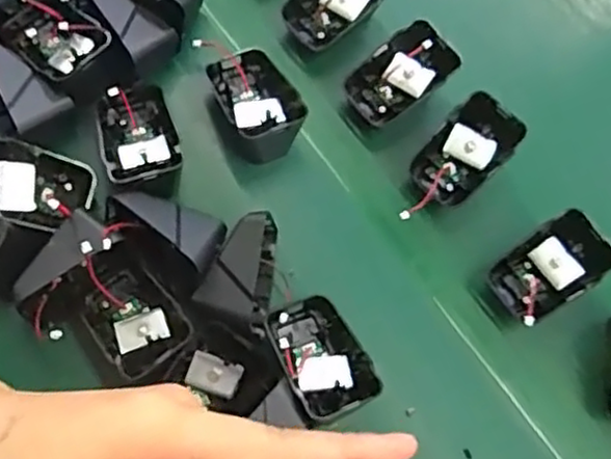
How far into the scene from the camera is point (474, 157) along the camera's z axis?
0.450 metres

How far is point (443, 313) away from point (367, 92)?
0.488 ft

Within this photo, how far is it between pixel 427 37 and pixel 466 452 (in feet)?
0.818

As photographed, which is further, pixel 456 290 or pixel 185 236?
pixel 456 290

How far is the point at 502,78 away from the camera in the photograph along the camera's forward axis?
512 mm

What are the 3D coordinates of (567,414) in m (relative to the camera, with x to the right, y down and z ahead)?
(0.156, 0.111, 0.433)

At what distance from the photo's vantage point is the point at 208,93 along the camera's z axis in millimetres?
449

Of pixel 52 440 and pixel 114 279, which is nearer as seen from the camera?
pixel 52 440

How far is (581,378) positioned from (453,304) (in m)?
0.094

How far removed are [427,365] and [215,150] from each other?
185mm

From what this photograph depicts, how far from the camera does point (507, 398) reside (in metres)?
0.423

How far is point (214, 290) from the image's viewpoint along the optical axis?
38.3 cm

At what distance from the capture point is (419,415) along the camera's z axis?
1.336ft

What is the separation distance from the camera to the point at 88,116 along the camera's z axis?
0.438m

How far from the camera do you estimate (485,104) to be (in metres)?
0.441

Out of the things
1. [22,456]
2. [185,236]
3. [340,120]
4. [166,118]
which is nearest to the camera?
[22,456]

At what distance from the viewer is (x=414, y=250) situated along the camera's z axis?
443mm

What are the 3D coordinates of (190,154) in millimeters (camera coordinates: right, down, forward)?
(-73, -48, 441)

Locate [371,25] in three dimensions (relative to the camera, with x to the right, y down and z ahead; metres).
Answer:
(0.046, -0.146, 0.508)

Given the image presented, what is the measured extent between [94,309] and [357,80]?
0.220 meters

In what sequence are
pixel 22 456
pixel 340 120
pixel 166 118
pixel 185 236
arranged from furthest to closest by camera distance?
pixel 340 120 > pixel 166 118 > pixel 185 236 > pixel 22 456

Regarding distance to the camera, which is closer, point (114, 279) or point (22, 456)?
point (22, 456)

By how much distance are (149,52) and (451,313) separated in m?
0.242
